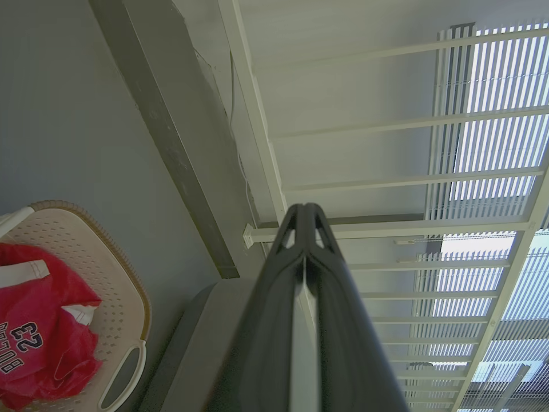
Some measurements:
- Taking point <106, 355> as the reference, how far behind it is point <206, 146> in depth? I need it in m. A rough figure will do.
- Looks like 0.36 m.
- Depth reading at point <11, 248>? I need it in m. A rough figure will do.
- Somewhere near 0.38 m.
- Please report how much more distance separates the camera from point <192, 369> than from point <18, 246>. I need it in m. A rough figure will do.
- My estimate is 0.19 m.
